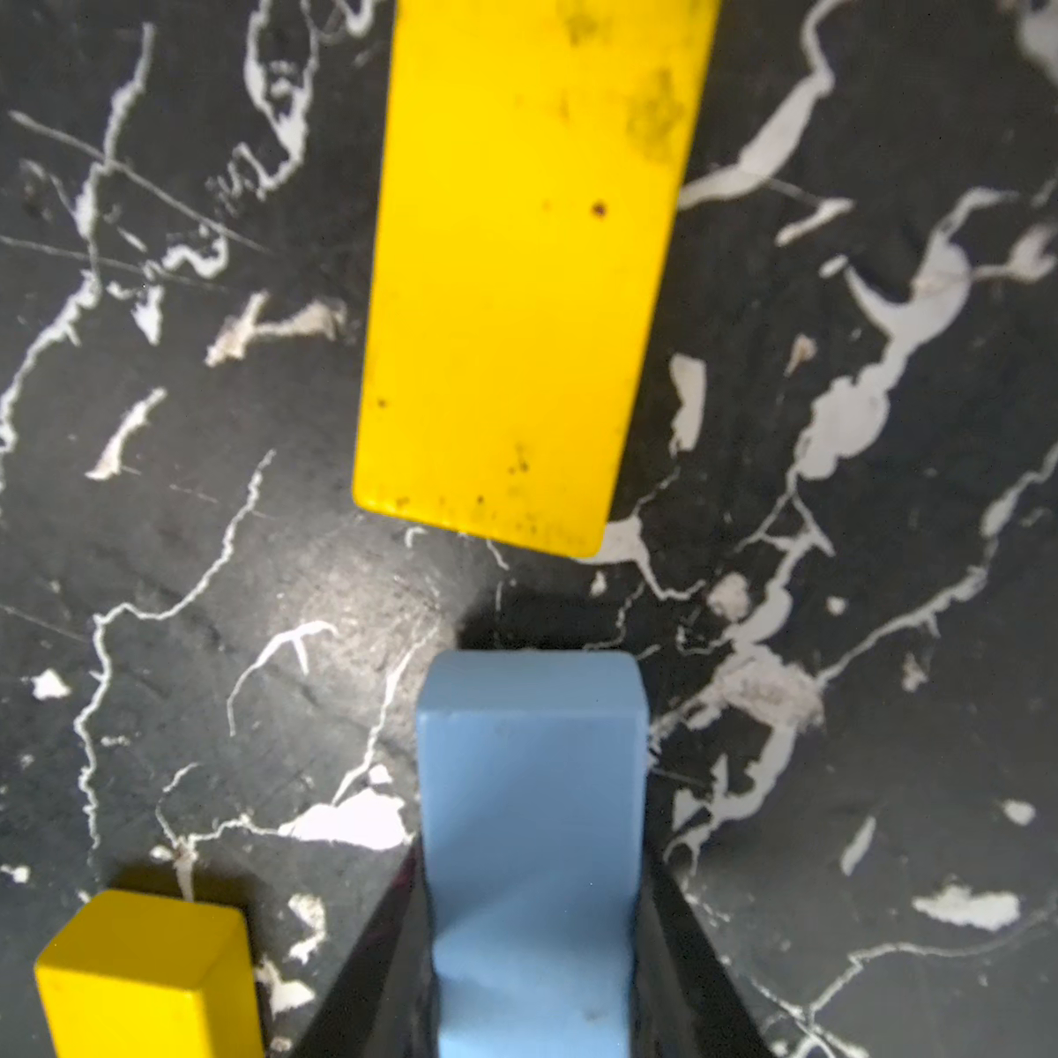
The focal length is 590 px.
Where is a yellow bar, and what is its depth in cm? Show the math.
Position in the image: (543, 97)
Endpoints: (378, 225), (659, 281)
Apparent size = √((659 - 378)² + (281 - 225)²) = 287 px
Actual size ≈ 2.9 cm
Distance from the camera = focal length × actual size / apparent size = 590 × 2.9 / 287 = 6.0 cm
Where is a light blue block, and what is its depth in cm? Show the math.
Position in the image: (532, 721)
Endpoints: (424, 854), (640, 854)
Apparent size = 640 - 424 = 216 px
Actual size ≈ 2.8 cm
Distance from the camera = focal length × actual size / apparent size = 590 × 2.8 / 216 = 7.6 cm
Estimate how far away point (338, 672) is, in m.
0.092
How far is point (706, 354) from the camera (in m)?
0.074
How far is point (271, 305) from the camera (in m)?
0.077
